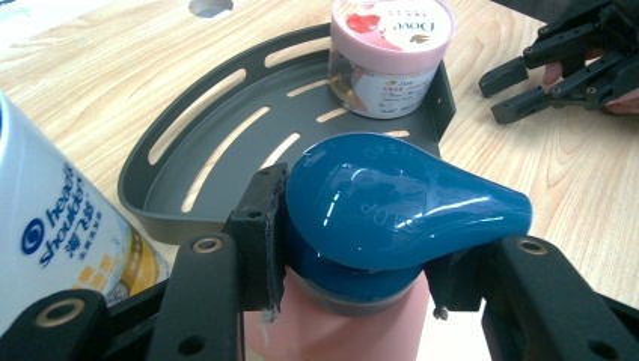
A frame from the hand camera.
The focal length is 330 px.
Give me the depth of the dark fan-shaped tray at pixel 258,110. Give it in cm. 28.7 cm or so.
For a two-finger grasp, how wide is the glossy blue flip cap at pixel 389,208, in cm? I'd say 3.2 cm.
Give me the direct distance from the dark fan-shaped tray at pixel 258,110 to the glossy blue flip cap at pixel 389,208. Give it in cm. It comes to 23.2 cm.
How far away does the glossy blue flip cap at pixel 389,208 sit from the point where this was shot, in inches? 3.0 in or so.
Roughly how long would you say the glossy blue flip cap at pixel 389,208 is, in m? It's 0.059 m long.
